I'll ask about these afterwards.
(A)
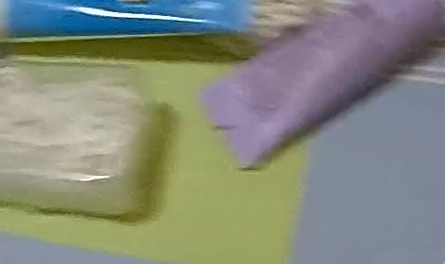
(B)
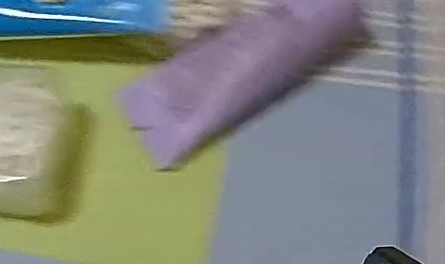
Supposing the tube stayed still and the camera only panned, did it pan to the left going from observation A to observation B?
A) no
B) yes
A
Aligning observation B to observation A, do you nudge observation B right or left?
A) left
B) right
B
